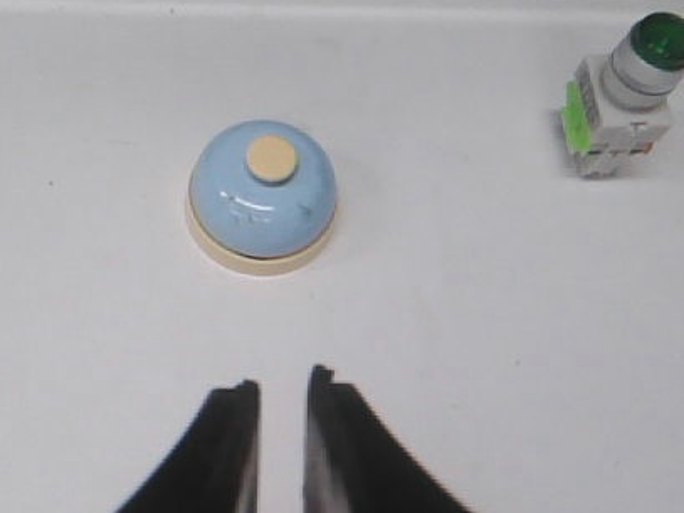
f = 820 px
> is there a bell here
(yes/no)
yes
